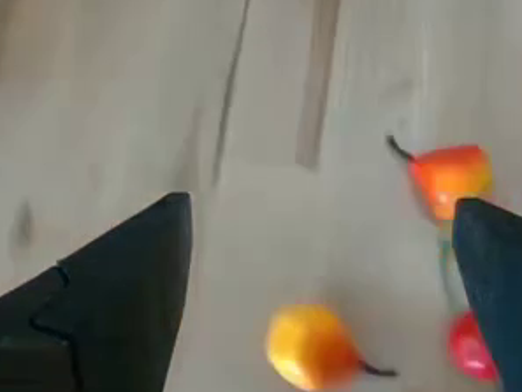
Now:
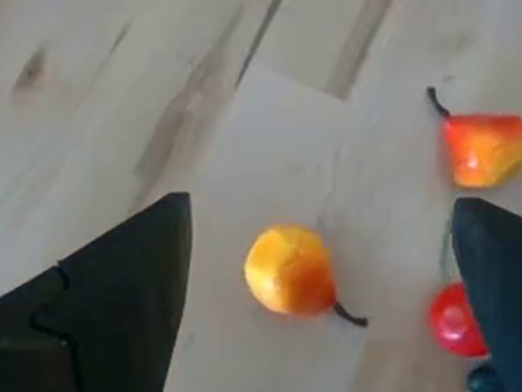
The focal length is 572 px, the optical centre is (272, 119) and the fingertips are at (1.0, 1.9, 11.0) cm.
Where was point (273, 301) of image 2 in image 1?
[302, 381]
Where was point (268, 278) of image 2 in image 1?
[291, 363]
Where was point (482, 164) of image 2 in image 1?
[453, 196]
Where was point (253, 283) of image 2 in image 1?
[281, 370]
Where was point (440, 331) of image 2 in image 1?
[463, 361]
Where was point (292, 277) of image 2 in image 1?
[312, 354]
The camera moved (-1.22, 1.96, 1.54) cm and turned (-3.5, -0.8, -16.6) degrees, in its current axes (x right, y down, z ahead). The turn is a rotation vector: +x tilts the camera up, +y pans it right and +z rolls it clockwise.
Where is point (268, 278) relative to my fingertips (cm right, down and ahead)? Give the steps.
In image 1: (291, 363)
Lens distortion: small
Without the rotation = (291, 363) rotated by (3.5, 0.8, 16.6) degrees = (234, 320)
Shift in y = 320 - 278 = 42 px
Pixels from centre = 320 - 119 = 201 px
Depth = (focal length * move down - pixels from centre * move ahead) / shift = (572 * 1.96 - 201 * 1.54) / 42 = (1121.12 - 309.54) / 42 = 811.58 / 42 = 19.3 cm
Right of the camera = (x - centre x) * depth / focal length = (268 - 272) * 19.3 / 572 = -0.1 cm
Down from the camera = (y - centre y) * depth / focal length = (278 - 119) * 19.3 / 572 = 5.4 cm
From the fingertips = (right, down, depth) - fingertips = (-0.1, 5.4, 19.3) - (1.0, 1.9, 11.0) = (-1.1, 3.5, 8.3) cm
Would closing now pinch that exact spot? no
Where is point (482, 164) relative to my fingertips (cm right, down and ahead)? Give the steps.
In image 1: (453, 196)
Lens distortion: small
Without the rotation = (453, 196) rotated by (3.5, 0.8, 16.6) degrees = (436, 211)
Shift in y = 211 - 164 = 47 px
Pixels from centre = 211 - 119 = 92 px
Depth = (focal length * move down - pixels from centre * move ahead) / shift = (572 * 1.96 - 92 * 1.54) / 47 = (1121.12 - 141.68) / 47 = 979.44 / 47 = 20.8 cm
Right of the camera = (x - centre x) * depth / focal length = (482 - 272) * 20.8 / 572 = 7.6 cm
Down from the camera = (y - centre y) * depth / focal length = (164 - 119) * 20.8 / 572 = 1.6 cm
From the fingertips = (right, down, depth) - fingertips = (7.6, 1.6, 20.8) - (1.0, 1.9, 11.0) = (6.6, -0.3, 9.8) cm
Would closing now pinch that exact spot? no
